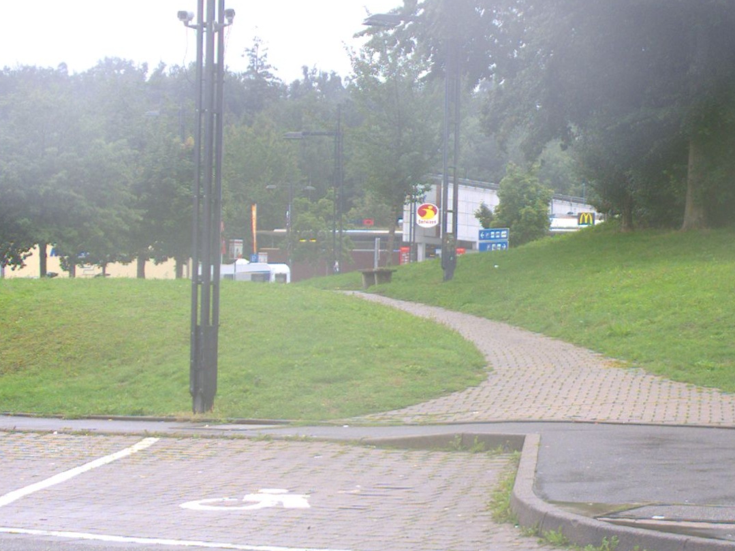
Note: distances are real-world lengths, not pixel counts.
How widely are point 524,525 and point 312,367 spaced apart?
11602mm

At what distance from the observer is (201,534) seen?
1411 cm

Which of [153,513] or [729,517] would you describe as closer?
[729,517]

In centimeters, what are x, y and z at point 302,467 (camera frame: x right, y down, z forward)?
(-51, 149, 1822)

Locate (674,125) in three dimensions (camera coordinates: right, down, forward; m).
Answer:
(6.53, -3.16, 49.54)

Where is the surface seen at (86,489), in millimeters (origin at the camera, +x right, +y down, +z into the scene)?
(-2012, 1524, 16731)

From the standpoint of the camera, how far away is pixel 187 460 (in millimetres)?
18894

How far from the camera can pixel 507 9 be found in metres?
46.4

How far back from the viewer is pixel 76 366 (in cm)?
2748

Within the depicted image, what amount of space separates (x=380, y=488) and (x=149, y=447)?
4.12 meters

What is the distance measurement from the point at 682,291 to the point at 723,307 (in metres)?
3.34

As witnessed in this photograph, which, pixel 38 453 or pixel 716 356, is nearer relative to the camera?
pixel 38 453

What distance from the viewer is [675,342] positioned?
28.2 m

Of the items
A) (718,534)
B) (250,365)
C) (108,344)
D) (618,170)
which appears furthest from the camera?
(618,170)

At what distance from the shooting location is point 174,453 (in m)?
19.6

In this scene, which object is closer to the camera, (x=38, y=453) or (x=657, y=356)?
(x=38, y=453)

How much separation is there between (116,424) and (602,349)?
352 inches

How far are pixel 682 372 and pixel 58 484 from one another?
9.98 meters

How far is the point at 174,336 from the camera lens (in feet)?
91.1

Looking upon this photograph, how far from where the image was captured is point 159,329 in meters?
28.2

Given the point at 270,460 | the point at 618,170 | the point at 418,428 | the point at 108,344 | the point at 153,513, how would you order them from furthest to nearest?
the point at 618,170 > the point at 108,344 > the point at 418,428 > the point at 270,460 > the point at 153,513

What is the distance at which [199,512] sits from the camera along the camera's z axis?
15.2 metres

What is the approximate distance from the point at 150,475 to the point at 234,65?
6.63 meters
